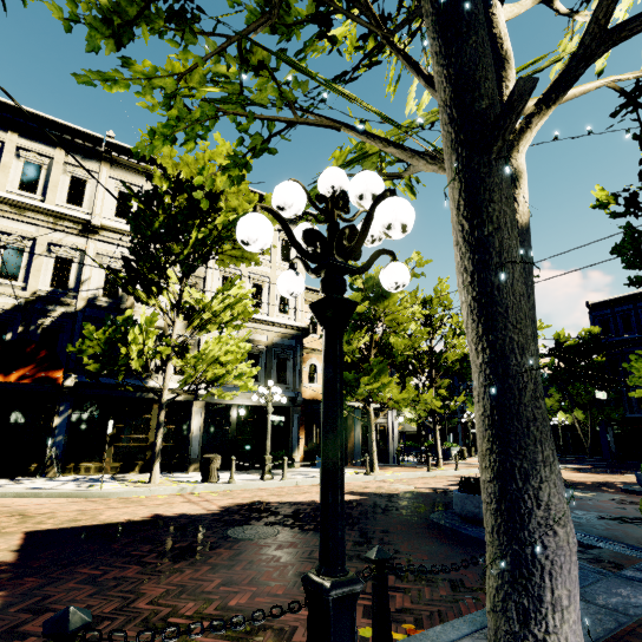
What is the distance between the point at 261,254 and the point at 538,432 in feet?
63.3

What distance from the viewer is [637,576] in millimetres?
4718

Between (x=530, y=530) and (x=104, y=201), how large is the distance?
19.4m

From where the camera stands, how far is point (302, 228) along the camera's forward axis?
3136mm

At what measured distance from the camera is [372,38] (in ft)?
26.3

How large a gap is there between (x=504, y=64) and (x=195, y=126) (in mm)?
3144

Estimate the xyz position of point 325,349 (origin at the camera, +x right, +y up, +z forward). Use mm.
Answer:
(25, -206, 2586)

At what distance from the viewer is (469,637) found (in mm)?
3150

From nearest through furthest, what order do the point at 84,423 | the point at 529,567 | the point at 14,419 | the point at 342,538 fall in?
the point at 529,567
the point at 342,538
the point at 14,419
the point at 84,423

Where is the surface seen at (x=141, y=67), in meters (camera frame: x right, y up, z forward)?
(-1.89, 2.64, 4.06)

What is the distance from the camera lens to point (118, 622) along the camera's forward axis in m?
3.50

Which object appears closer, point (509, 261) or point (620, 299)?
point (509, 261)

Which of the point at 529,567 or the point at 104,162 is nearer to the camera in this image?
the point at 529,567

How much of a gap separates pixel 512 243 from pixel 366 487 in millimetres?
12645

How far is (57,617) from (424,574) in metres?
2.57

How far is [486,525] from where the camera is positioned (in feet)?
7.14

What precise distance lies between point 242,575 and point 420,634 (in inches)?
102

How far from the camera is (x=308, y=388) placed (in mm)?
20343

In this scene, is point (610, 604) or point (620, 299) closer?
point (610, 604)

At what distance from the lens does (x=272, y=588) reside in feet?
14.4

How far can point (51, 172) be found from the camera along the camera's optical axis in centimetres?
1569

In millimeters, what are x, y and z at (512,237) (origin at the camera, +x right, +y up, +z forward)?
(1073, 460, 2179)

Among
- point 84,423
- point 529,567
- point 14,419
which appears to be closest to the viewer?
point 529,567
